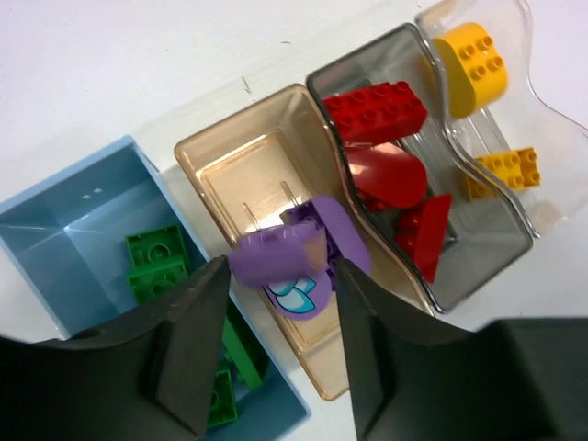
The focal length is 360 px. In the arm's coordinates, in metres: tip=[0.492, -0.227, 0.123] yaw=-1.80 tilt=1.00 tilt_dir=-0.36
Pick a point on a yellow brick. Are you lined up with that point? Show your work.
Yellow brick: at (474, 66)
Where the gripper would land if lowered vertically: (258, 264)
Offset right in the picture ≈ 0.146 m
Offset up in the picture ≈ 0.135 m
Picture right, in the arm's axes = (cos(yaw), sin(yaw)) = (cos(-1.80), sin(-1.80)) = (-0.227, -0.974)
Picture up, in the arm's axes = (-sin(yaw), cos(yaw)) = (0.974, -0.227)
Move = offset right × picture right + offset up × picture up = 0.146 × (-0.227, -0.974) + 0.135 × (0.974, -0.227) = (0.098, -0.173) m
New position = tip + move = (0.492, -0.227) + (0.098, -0.173) = (0.590, -0.400) m
Distance to move = √(0.098² + (-0.173)²) = 0.199 m
Lined up (within 0.02 m)? 0.199 ≥ 0.02, so no
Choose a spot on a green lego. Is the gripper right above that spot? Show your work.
Green lego: at (245, 353)
Where the gripper would land if lowered vertically: (258, 264)
Offset right in the picture ≈ -0.011 m
Offset up in the picture ≈ -0.052 m
Picture right, in the arm's axes = (cos(yaw), sin(yaw)) = (cos(-1.80), sin(-1.80)) = (-0.227, -0.974)
Picture up, in the arm's axes = (-sin(yaw), cos(yaw)) = (0.974, -0.227)
Move = offset right × picture right + offset up × picture up = -0.011 × (-0.227, -0.974) + (-0.052) × (0.974, -0.227) = (-0.048, 0.023) m
New position = tip + move = (0.492, -0.227) + (-0.048, 0.023) = (0.444, -0.204) m
Distance to move = √((-0.048)² + 0.023²) = 0.053 m
Lined up (within 0.02 m)? 0.053 ≥ 0.02, so no
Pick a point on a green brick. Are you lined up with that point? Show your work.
Green brick: at (152, 279)
Where the gripper would land if lowered vertically: (258, 264)
Offset right in the picture ≈ -0.064 m
Offset up in the picture ≈ -0.008 m
Picture right, in the arm's axes = (cos(yaw), sin(yaw)) = (cos(-1.80), sin(-1.80)) = (-0.227, -0.974)
Picture up, in the arm's axes = (-sin(yaw), cos(yaw)) = (0.974, -0.227)
Move = offset right × picture right + offset up × picture up = -0.064 × (-0.227, -0.974) + (-0.008) × (0.974, -0.227) = (0.007, 0.064) m
New position = tip + move = (0.492, -0.227) + (0.007, 0.064) = (0.499, -0.163) m
Distance to move = √(0.007² + 0.064²) = 0.064 m
Lined up (within 0.02 m)? 0.064 ≥ 0.02, so no
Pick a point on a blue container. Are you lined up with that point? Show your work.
Blue container: at (64, 229)
Where the gripper would land if lowered vertically: (258, 264)
Offset right in the picture ≈ -0.123 m
Offset up in the picture ≈ 0.024 m
Picture right, in the arm's axes = (cos(yaw), sin(yaw)) = (cos(-1.80), sin(-1.80)) = (-0.227, -0.974)
Picture up, in the arm's axes = (-sin(yaw), cos(yaw)) = (0.974, -0.227)
Move = offset right × picture right + offset up × picture up = -0.123 × (-0.227, -0.974) + 0.024 × (0.974, -0.227) = (0.051, 0.114) m
New position = tip + move = (0.492, -0.227) + (0.051, 0.114) = (0.543, -0.113) m
Distance to move = √(0.051² + 0.114²) = 0.125 m
Lined up (within 0.02 m)? 0.125 ≥ 0.02, so no
